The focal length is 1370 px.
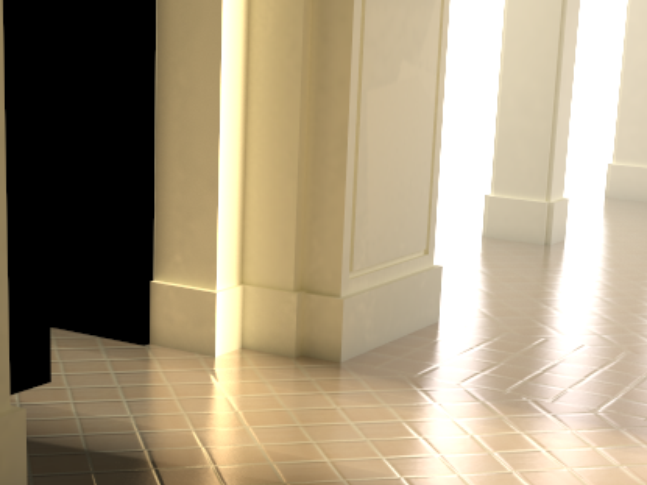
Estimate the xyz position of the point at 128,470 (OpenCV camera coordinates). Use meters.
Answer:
(-0.97, 1.13, 6.71)

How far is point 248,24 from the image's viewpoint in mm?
8849

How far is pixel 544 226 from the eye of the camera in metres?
13.6

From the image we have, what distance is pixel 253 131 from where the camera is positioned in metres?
8.94

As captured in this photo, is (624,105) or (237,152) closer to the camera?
(237,152)

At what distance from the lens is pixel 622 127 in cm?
1706

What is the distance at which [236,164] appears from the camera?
29.2 feet

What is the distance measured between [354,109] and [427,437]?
7.69 ft

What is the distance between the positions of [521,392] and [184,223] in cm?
243

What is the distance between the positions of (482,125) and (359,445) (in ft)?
65.3

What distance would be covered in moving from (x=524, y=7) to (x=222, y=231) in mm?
5743

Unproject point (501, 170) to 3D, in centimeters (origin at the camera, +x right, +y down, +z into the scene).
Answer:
(179, -71, 1382)

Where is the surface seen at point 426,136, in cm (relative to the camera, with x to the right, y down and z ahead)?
(72, -74, 970)

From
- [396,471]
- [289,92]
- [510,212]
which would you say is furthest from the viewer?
[510,212]

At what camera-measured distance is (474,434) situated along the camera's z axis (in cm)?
751

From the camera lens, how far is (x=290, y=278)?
8.94 meters

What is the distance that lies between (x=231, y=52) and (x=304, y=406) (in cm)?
234

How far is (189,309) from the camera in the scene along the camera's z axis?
8.95m

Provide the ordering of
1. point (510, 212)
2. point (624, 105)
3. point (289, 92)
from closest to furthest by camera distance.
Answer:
point (289, 92) → point (510, 212) → point (624, 105)

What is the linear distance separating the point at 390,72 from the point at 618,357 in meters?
2.48

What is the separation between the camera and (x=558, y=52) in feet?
44.0

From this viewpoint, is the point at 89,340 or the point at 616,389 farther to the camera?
the point at 89,340

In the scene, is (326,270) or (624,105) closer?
(326,270)
